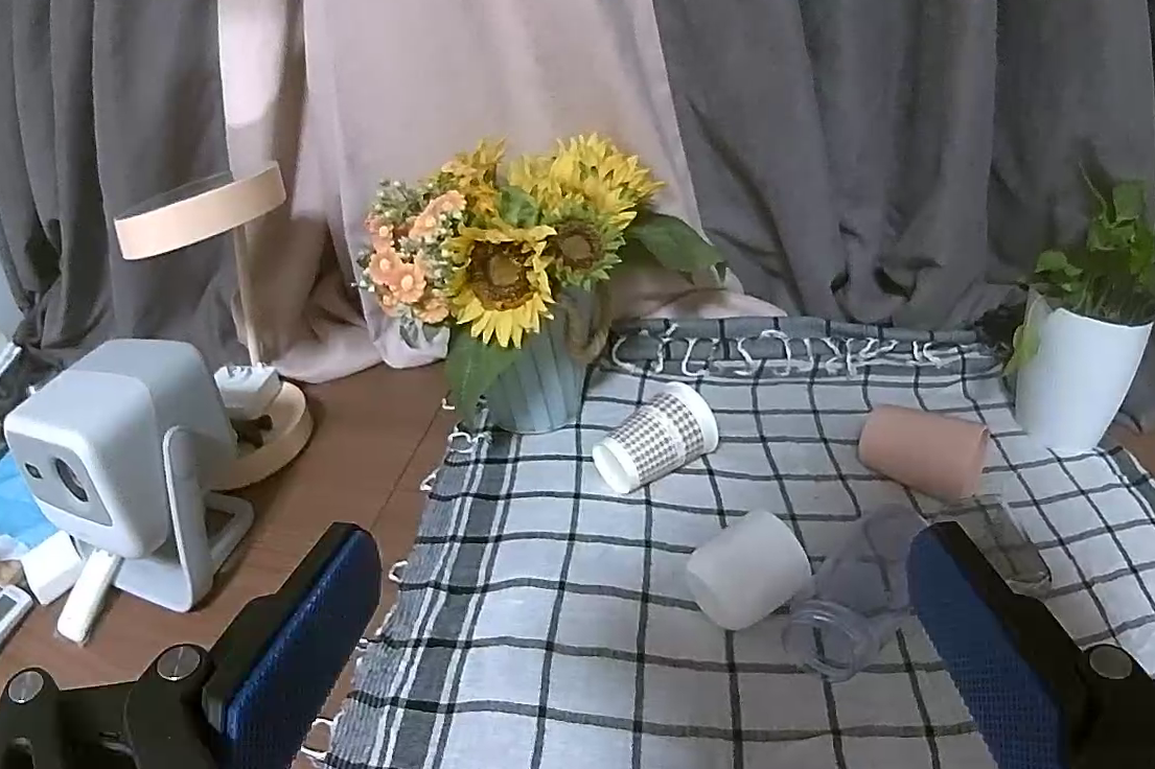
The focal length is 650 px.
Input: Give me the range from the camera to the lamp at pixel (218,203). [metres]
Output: Around 0.440 m.
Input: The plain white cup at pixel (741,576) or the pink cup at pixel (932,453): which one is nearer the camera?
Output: The plain white cup is closer to the camera.
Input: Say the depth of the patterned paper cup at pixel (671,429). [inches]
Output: Approximately 21.1 in.
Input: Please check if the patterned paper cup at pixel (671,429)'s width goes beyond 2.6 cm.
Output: Yes.
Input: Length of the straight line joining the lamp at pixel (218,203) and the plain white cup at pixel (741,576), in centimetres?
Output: About 49.3 cm, straight-line.
